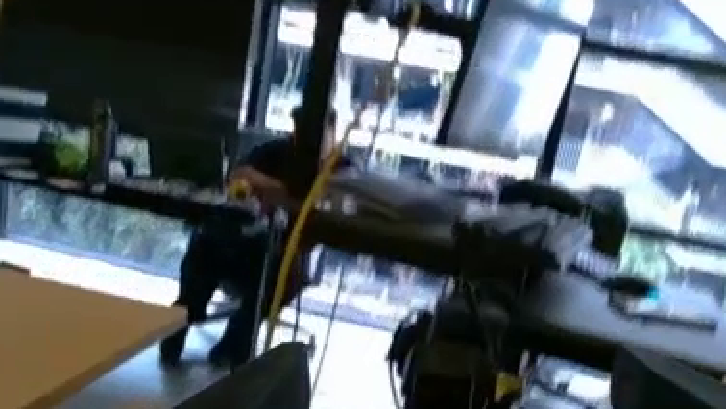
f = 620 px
A straight line from the surface at (187, 39) to the surface at (342, 50) would be 2.44 m long.
Seen from the camera, the surface at (342, 50) lies at a depth of 1.07 m.
Relative to the camera, the surface at (135, 231) sits at a depth of 3.25 m.
Along the camera's viewing axis, the surface at (64, 191) is 2.17 m out.
The vector from the surface at (446, 260) to the surface at (135, 231) has a length of 2.64 m.
